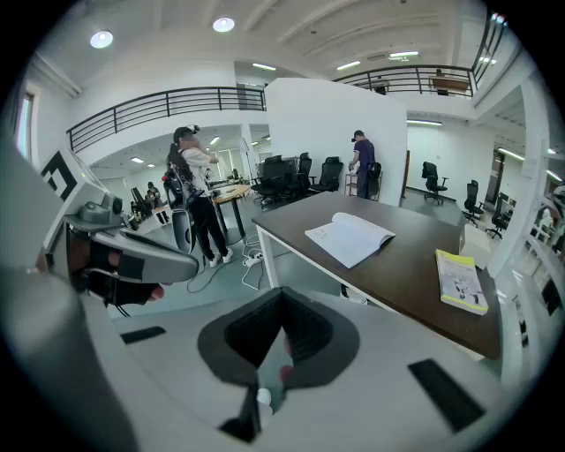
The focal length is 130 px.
[request] Less than 7 feet from the camera: is that where the person at x=195, y=205 is? Write 1 for yes and 0 for no.
[reply] 1
[request] Work out how far point x=299, y=176 is from the camera's viewpoint. No need to be exact. Tell me briefly.
[reply] About 10 feet from the camera.
[request] Which one is deeper in the image, point x=378, y=151 or point x=202, y=131? Tell me briefly.
[reply] I think point x=202, y=131.
[request] Find the depth of the open book at x=350, y=237. No need to be exact. Tell me briefly.
[reply] Maybe 2 feet.
[request] How far is the open book at x=350, y=237 away from the person at x=195, y=205? No need to be exact. Tell me briefly.
[reply] Roughly 5 feet.
[request] Depth estimate for point x=208, y=244, please. No need to be exact. Tell me briefly.
[reply] It's about 5 feet away.
